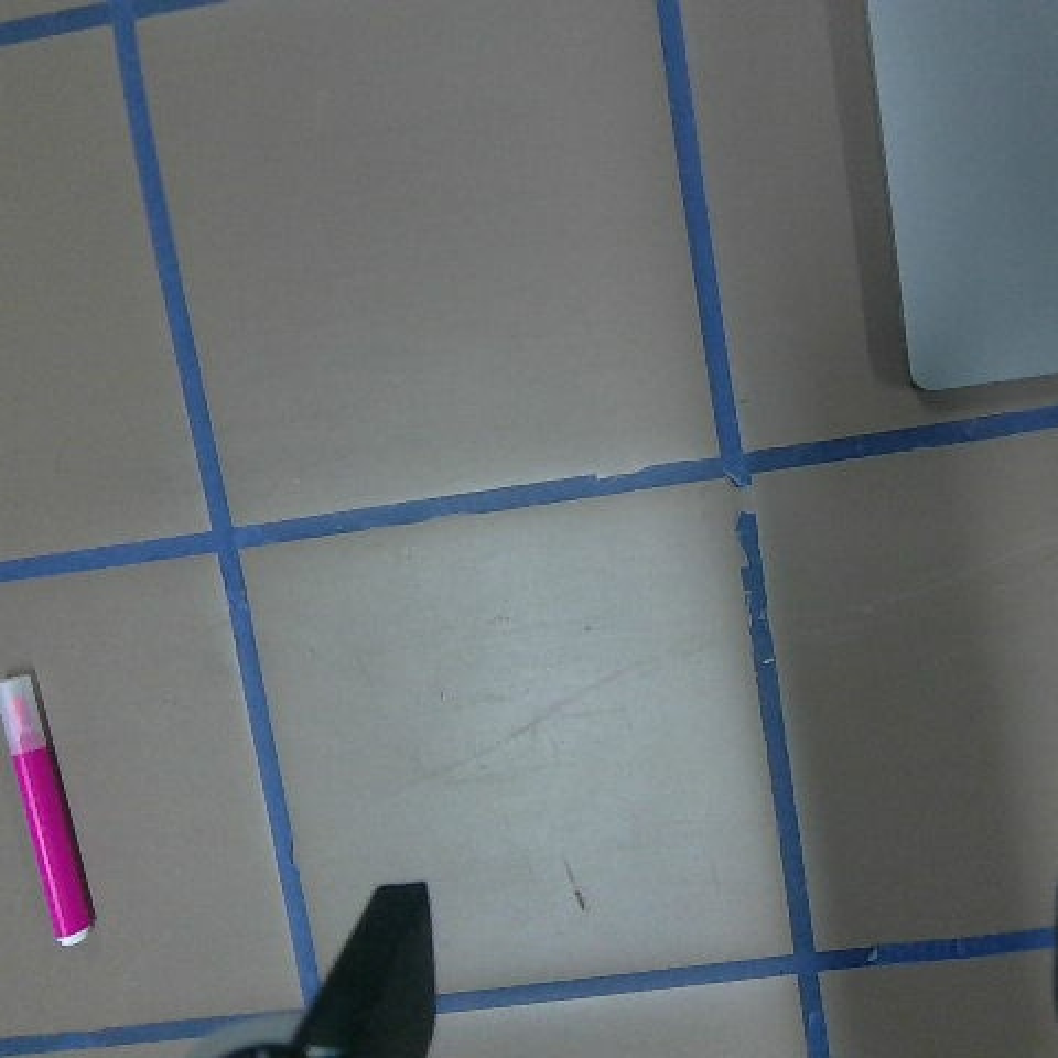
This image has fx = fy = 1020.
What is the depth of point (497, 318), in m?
0.460
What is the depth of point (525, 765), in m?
0.484
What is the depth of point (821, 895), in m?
0.482
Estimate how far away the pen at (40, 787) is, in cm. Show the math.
Actual span ≈ 13.3 cm
Opposite edges: (14, 677), (78, 943)
Span in the image = √((78 − 14)² + (943 − 677)²) = 274 px
Depth = focal length × actual span / span in the image = 1020 × 13.3 / 274 = 49.5 cm
